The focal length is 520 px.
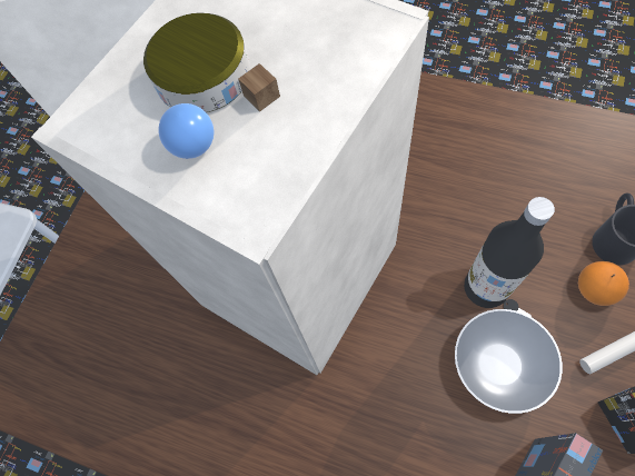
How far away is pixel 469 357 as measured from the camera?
848 mm

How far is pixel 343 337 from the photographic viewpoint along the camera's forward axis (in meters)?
0.89

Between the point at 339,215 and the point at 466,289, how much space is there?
46.0 centimetres

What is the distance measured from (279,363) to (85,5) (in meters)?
0.59

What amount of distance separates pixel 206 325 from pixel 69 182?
1.57 metres

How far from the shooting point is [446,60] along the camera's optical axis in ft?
7.47

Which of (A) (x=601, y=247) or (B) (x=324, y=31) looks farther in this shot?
(A) (x=601, y=247)

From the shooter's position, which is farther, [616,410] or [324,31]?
[616,410]

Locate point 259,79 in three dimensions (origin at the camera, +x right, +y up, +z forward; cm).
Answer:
(-4.7, 12.9, 42.6)

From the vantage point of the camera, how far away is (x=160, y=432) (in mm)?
850

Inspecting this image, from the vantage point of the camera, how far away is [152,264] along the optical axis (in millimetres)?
971

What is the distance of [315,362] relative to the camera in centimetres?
77.1

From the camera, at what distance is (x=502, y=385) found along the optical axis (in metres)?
0.83

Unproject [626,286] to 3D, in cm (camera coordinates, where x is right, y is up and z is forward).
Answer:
(48.5, -7.6, 82.8)

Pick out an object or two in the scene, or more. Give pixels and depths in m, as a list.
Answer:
- bowl (508,360): 0.848 m
- ball (186,130): 0.393 m
- block (259,87): 0.423 m
- box (555,472): 0.633 m

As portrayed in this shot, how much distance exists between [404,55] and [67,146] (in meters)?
0.30

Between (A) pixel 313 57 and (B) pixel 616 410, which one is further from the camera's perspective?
(B) pixel 616 410

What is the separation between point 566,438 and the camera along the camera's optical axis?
0.67 m
